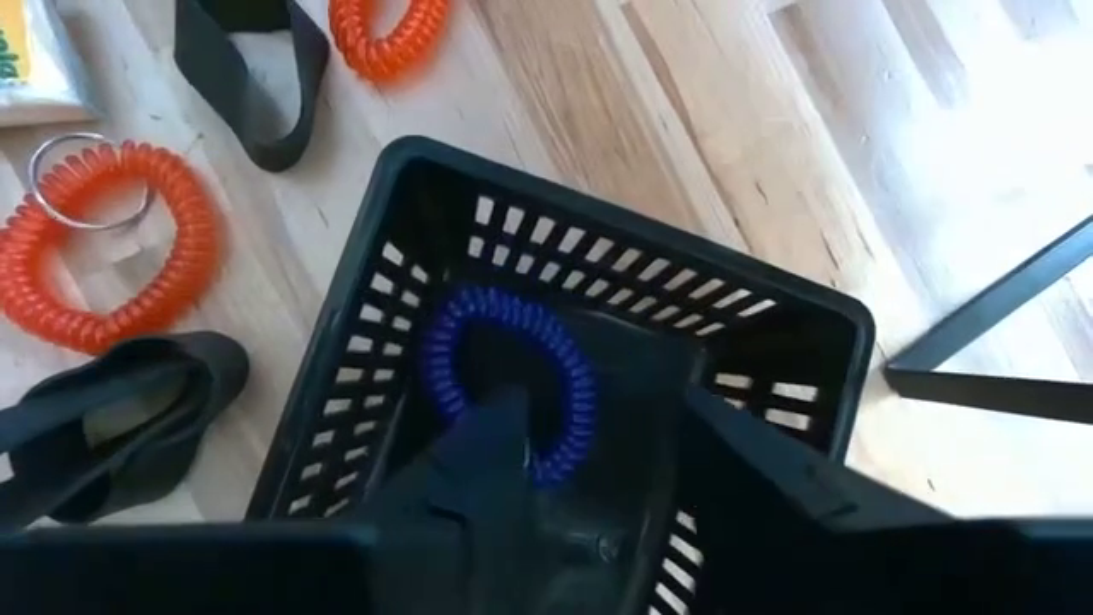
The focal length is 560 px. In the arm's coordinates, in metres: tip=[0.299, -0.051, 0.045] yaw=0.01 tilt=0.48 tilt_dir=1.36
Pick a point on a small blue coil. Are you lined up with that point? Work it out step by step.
Small blue coil: pixel (480, 304)
Spot straight below the gripper: (577, 389)
Error right in the picture: about -0.028 m
Error up in the picture: about 0.023 m
Picture right, in the arm's axes = (cos(yaw), sin(yaw)) = (cos(0.01), sin(0.01)) = (1.000, 0.010)
Picture up, in the arm's axes = (-sin(yaw), cos(yaw)) = (-0.010, 1.000)
Move = error right * picture right + error up * picture up = -0.028 * (1.000, 0.010) + 0.023 * (-0.010, 1.000) = (-0.028, 0.023) m
Target = tip + move = (0.299, -0.051) + (-0.028, 0.023) = (0.271, -0.028) m
Length of the move = sqrt((-0.028)^2 + 0.023^2) = 0.036 m
Lined up (within 0.02 m)? 0.036 >= 0.02, so no
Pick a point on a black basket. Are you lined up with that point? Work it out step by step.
Black basket: pixel (465, 221)
Spot straight below the gripper: (577, 389)
Error right in the picture: about -0.031 m
Error up in the picture: about 0.040 m
Picture right, in the arm's axes = (cos(yaw), sin(yaw)) = (cos(0.01), sin(0.01)) = (1.000, 0.010)
Picture up, in the arm's axes = (-sin(yaw), cos(yaw)) = (-0.010, 1.000)
Move = error right * picture right + error up * picture up = -0.031 * (1.000, 0.010) + 0.040 * (-0.010, 1.000) = (-0.031, 0.040) m
Target = tip + move = (0.299, -0.051) + (-0.031, 0.040) = (0.268, -0.011) m
Length of the move = sqrt((-0.031)^2 + 0.040^2) = 0.051 m
Lined up (within 0.02 m)? 0.051 >= 0.02, so no
